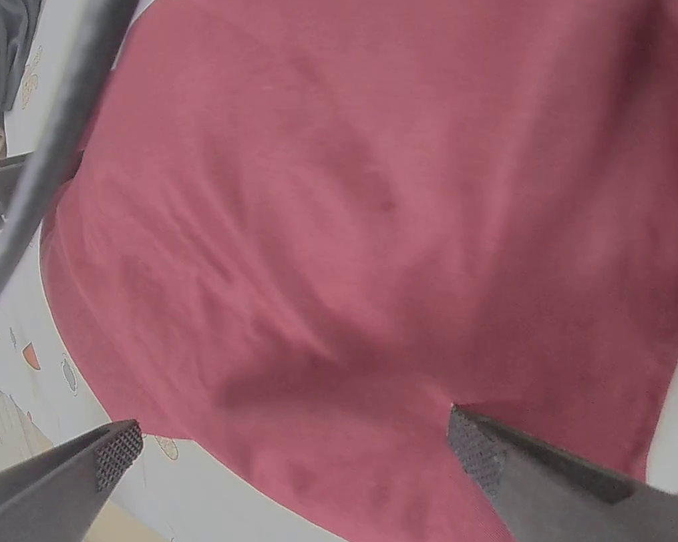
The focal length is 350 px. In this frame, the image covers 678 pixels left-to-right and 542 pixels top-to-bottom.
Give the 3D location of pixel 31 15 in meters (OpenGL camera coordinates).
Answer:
(-0.375, 0.319, -0.261)

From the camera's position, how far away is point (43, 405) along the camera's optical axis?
398 mm

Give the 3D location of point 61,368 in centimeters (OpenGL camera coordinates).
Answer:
(-31.8, -11.8, -32.0)

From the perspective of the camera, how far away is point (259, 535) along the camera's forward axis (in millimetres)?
202

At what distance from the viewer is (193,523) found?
0.785 feet

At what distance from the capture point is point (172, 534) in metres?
0.267

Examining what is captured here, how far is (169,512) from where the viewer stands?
0.256 meters

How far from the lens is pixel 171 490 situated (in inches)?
9.55

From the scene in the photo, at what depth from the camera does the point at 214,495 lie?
0.702 feet

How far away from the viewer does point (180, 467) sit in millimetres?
227

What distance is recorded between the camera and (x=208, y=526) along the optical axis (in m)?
0.228
